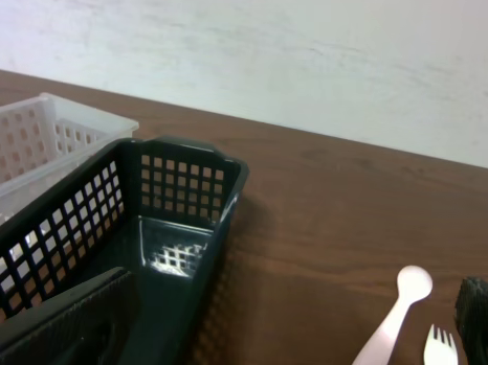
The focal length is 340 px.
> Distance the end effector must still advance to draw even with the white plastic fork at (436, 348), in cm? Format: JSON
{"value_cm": 12}
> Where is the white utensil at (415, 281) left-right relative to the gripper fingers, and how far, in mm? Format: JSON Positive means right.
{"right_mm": 120}
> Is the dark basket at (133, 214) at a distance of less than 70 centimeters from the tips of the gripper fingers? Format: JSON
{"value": true}
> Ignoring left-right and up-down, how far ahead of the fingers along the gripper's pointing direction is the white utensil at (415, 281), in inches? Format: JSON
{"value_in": 8}
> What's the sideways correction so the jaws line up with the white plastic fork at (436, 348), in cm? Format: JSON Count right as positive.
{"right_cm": 12}
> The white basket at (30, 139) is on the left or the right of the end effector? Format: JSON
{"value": "left"}
